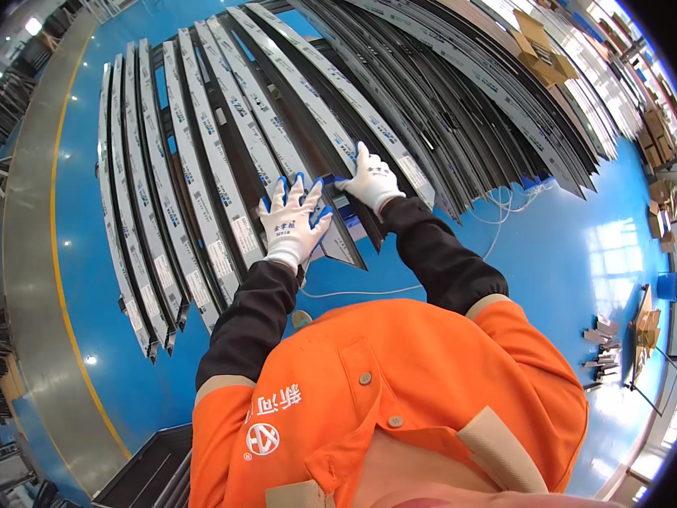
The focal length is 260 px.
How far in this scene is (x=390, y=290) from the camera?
1.521 metres

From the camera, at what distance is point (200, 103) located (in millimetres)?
502

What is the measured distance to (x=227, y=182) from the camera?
0.481 m

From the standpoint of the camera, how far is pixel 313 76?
57.1cm

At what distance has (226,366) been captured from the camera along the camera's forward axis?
0.833 ft

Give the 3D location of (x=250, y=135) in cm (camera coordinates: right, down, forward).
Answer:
(-18.4, -25.8, 49.4)

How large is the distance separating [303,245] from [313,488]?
36.9 centimetres

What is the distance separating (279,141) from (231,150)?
5.82 inches

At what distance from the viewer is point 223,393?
21.2 centimetres

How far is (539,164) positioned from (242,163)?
0.791 meters

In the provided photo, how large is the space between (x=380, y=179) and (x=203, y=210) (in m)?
0.354

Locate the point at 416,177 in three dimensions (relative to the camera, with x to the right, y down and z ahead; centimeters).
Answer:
(16.2, -15.6, 49.8)

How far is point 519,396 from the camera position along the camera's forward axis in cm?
14.5

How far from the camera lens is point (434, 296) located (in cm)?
34.3

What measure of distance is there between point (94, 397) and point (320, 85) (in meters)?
2.674

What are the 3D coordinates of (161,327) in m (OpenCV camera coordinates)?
(-0.375, 0.155, 0.440)

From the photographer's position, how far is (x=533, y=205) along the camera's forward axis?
4.855 ft

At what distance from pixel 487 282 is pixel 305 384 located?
0.252m
